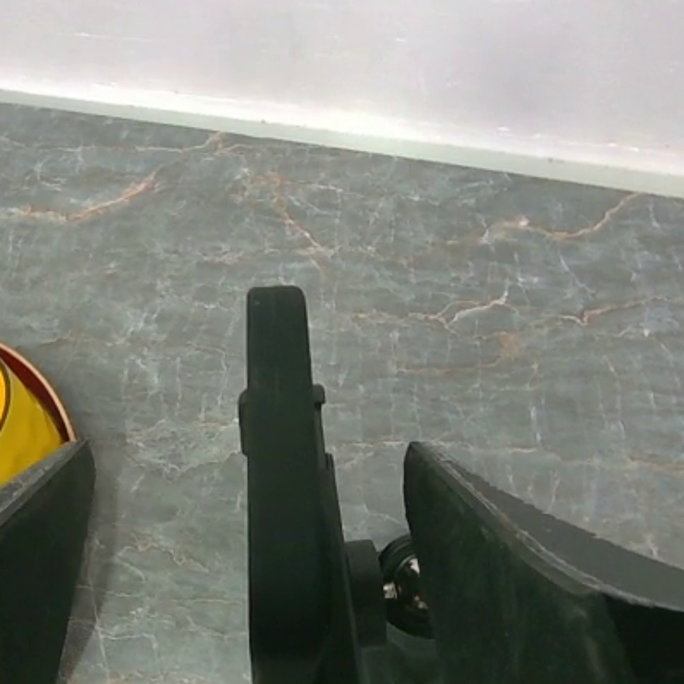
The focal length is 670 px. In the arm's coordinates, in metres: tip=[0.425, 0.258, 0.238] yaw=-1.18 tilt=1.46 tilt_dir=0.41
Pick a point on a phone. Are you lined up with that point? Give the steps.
Phone: at (280, 521)
Going straight down, the gripper lands at: (331, 653)
Gap right in the picture ≈ 0.011 m (as if seen from straight overhead; perspective puts the point's pixel left of the landing spot)
Gap up in the picture ≈ -0.025 m (as if seen from straight overhead; perspective puts the point's pixel above the landing spot)
Picture right, in the arm's axes = (cos(yaw), sin(yaw)) = (cos(-1.18), sin(-1.18)) = (0.381, -0.925)
Picture up, in the arm's axes = (-sin(yaw), cos(yaw)) = (0.925, 0.381)
Move = gap right * picture right + gap up * picture up = 0.011 * (0.381, -0.925) + (-0.025) * (0.925, 0.381) = (-0.019, -0.020) m
Goal = tip + move = (0.425, 0.258) + (-0.019, -0.020) = (0.406, 0.238) m
Distance to move = sqrt((-0.019)^2 + (-0.020)^2) = 0.028 m
Lined up (within 0.02 m)? 0.028 >= 0.02, so no
